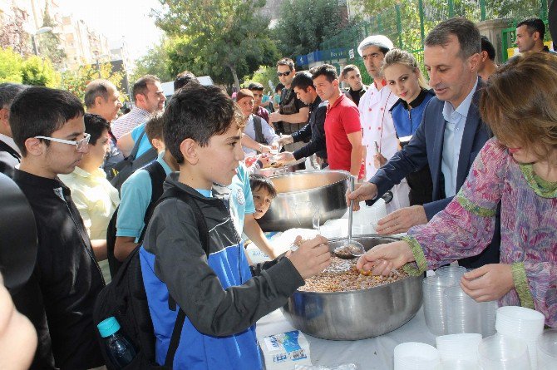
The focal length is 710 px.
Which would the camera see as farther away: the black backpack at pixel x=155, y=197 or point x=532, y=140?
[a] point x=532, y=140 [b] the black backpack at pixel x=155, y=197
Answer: b
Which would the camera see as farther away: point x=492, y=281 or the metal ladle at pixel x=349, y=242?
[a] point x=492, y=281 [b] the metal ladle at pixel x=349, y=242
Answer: b
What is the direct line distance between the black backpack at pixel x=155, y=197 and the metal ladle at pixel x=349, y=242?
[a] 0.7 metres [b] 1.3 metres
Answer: a
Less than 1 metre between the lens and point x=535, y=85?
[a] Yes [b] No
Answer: b
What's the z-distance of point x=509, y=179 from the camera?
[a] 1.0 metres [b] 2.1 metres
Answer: b
